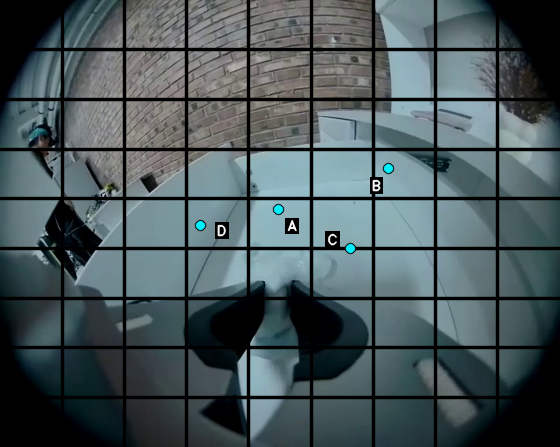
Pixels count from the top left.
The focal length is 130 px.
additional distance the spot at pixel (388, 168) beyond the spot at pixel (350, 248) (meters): 0.023
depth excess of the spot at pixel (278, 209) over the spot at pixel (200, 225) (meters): 0.049
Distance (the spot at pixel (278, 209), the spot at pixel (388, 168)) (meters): 0.191
